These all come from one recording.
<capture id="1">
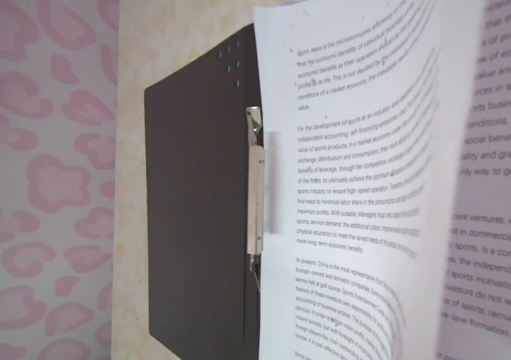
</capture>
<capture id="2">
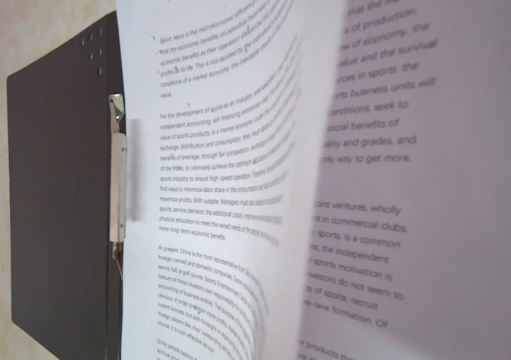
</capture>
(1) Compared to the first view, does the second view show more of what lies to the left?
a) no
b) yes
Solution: a
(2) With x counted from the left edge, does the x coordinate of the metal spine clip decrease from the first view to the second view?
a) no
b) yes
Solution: b
